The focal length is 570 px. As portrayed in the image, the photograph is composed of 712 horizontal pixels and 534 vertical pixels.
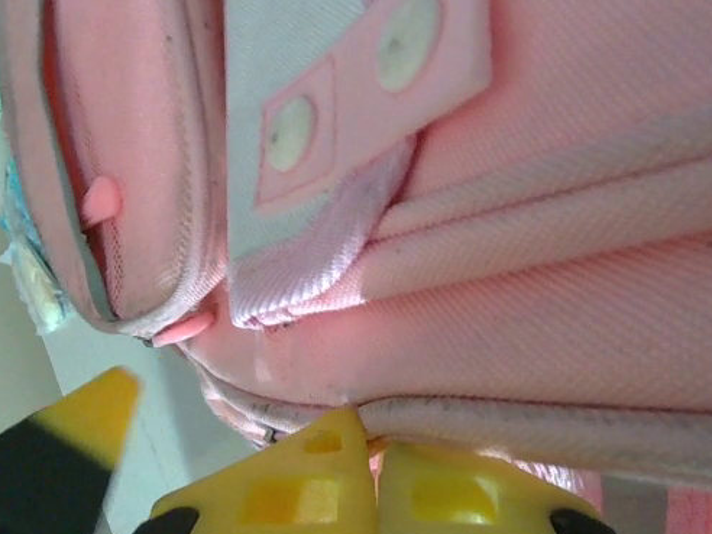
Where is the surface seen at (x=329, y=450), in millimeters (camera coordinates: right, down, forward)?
(-4, 26, 81)

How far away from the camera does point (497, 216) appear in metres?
0.07

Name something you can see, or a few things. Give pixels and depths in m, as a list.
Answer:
- backpack (601, 158): 0.056 m

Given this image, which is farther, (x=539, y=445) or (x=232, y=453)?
(x=232, y=453)

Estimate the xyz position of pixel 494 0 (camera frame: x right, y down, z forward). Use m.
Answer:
(0.016, -0.031, 0.065)

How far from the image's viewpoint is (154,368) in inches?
17.17

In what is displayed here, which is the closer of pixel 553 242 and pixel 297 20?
pixel 553 242

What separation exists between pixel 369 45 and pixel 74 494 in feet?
0.63

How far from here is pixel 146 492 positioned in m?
0.52

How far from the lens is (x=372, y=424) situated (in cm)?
8.7

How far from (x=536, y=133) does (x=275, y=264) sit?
0.175 feet

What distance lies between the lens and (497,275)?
71 mm

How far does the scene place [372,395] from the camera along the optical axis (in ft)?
0.29

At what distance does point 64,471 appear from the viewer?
0.662ft

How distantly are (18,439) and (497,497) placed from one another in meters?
0.19

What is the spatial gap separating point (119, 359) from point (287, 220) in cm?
43.2

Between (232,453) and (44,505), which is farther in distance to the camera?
(232,453)

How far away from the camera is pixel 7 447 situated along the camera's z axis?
0.20 metres
